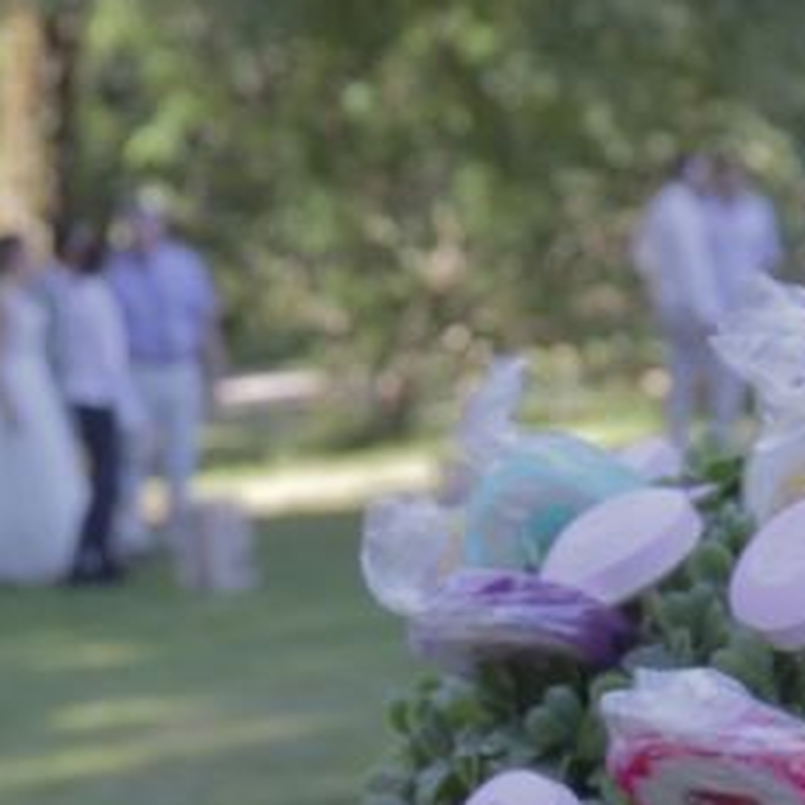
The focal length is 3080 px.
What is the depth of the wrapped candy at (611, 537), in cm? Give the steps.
Opposite edges: (547, 580), (690, 490)
Real size ≈ 13.5 cm
Size in pixels = √((690 - 547)² + (580 - 490)²) = 169 px
Depth = focal length × real size / size in pixels = 3080 × 13.5 / 169 = 246.0 cm
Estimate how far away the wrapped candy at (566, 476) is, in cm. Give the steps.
Opposite edges: (500, 358), (642, 487)
Real size ≈ 16.4 cm
Size in pixels = √((642 - 500)² + (487 - 358)²) = 192 px
Depth = focal length × real size / size in pixels = 3080 × 16.4 / 192 = 263.1 cm
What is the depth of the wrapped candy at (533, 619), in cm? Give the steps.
Opposite edges: (407, 617), (627, 617)
Real size ≈ 17.6 cm
Size in pixels = 627 - 407 = 220 px
Depth = focal length × real size / size in pixels = 3080 × 17.6 / 220 = 246.4 cm
